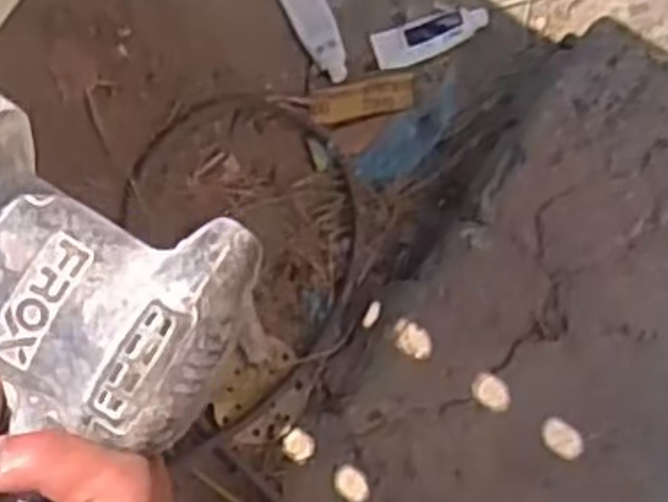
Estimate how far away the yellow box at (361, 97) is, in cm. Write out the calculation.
Edges: (309, 112), (415, 86)
Real size ≈ 14.5 cm
Size in pixels = √((415 − 309)² + (112 − 86)²) = 109 px
Focal length ≈ 1030 px
Depth = focal length × real size / size in pixels = 1030 × 14.5 / 109 = 137.0 cm
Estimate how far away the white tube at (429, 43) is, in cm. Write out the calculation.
Edges: (373, 57), (488, 16)
Real size ≈ 16.6 cm
Size in pixels = √((488 − 373)² + (57 − 16)²) = 122 px
Depth = focal length × real size / size in pixels = 1030 × 16.6 / 122 = 140.1 cm
